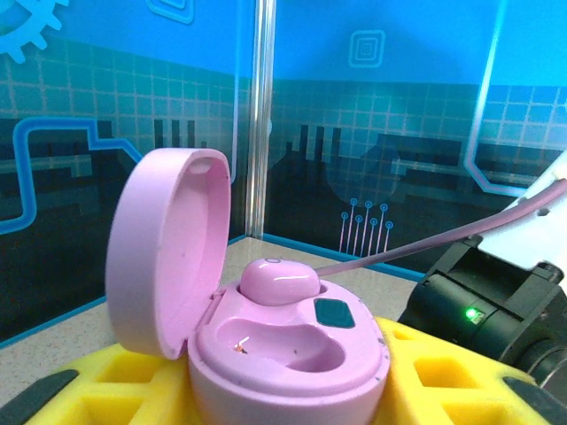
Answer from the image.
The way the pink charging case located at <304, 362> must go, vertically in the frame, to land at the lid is up.
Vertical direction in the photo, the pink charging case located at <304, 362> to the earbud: up.
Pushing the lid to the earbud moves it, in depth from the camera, farther
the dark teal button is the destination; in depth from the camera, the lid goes farther
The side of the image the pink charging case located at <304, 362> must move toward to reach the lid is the left.
